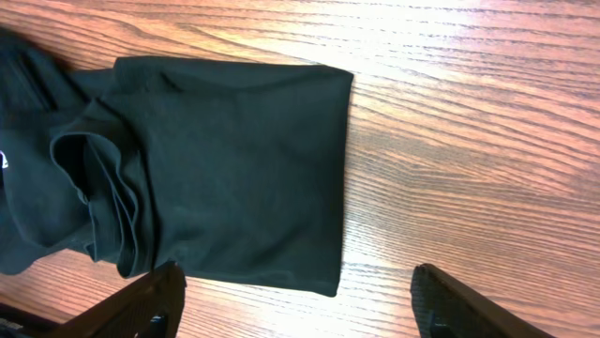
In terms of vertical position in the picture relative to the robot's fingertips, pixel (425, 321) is further down.
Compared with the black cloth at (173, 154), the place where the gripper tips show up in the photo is lower.
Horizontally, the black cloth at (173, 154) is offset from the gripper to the left.
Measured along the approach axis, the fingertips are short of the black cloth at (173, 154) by 18 cm.
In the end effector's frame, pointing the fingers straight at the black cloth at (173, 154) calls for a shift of 11 cm left and 3 cm down.
